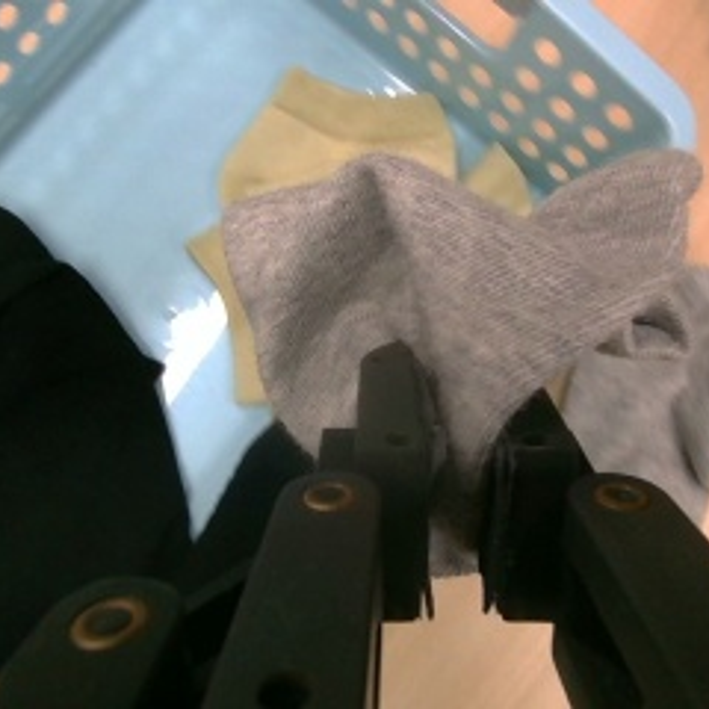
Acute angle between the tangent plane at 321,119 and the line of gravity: 87°
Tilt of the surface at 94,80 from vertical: 86°
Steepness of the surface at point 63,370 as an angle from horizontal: 22°
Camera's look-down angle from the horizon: 85°
